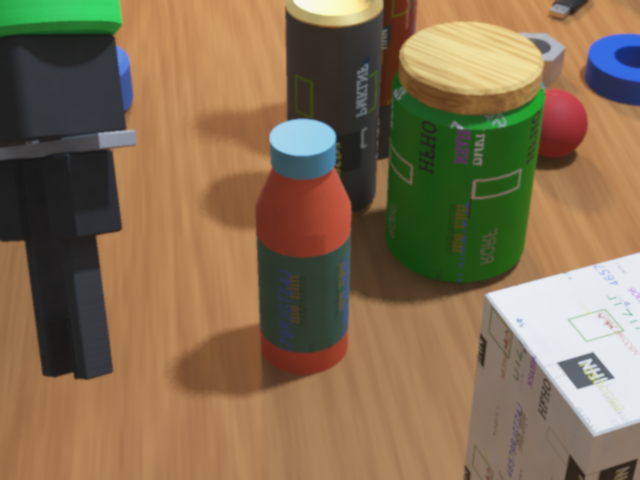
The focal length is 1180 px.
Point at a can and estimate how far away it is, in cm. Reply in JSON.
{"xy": [338, 82], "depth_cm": 64.0}
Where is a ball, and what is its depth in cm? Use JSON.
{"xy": [562, 124], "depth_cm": 72.4}
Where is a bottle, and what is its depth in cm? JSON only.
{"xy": [303, 251], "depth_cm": 55.0}
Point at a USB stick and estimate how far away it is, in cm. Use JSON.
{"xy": [565, 7], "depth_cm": 90.2}
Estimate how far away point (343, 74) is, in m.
0.637
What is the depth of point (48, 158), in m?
0.460
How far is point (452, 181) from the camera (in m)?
0.607
